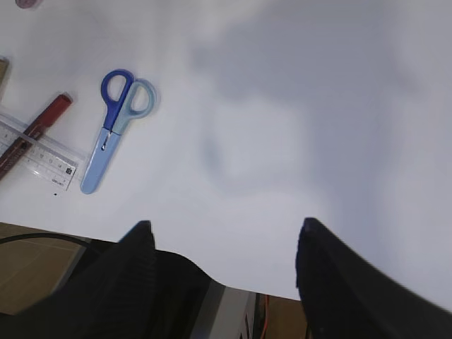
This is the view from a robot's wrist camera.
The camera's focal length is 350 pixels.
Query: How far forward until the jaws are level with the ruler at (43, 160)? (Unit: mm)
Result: 215 millimetres
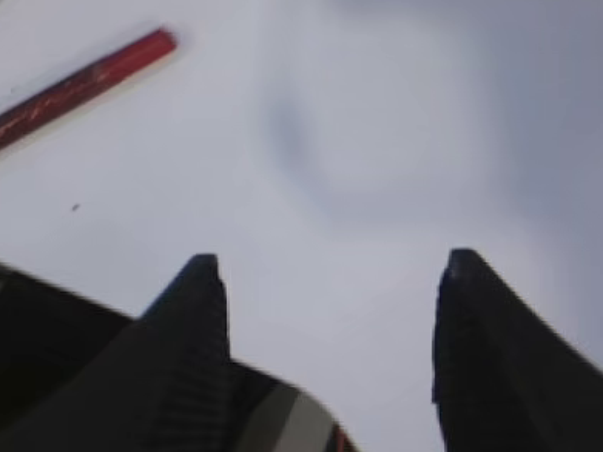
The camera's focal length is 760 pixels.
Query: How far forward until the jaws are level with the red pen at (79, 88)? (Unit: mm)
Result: 217 millimetres
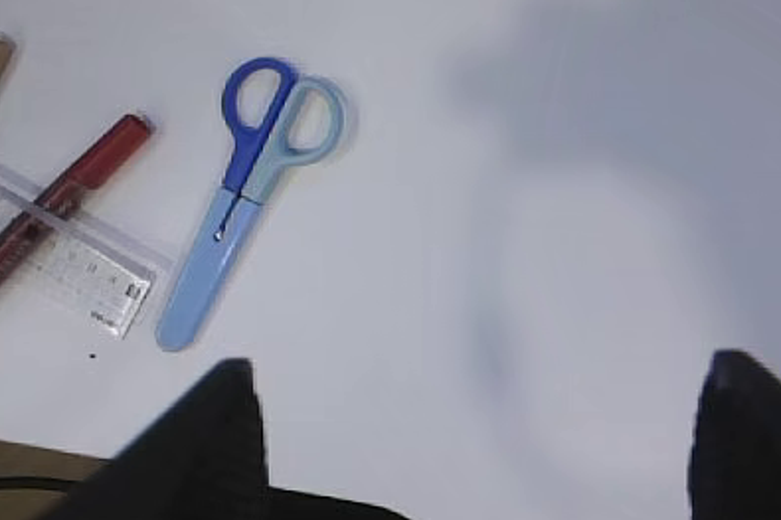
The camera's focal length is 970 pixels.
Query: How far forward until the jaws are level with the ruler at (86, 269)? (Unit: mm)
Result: 248 millimetres
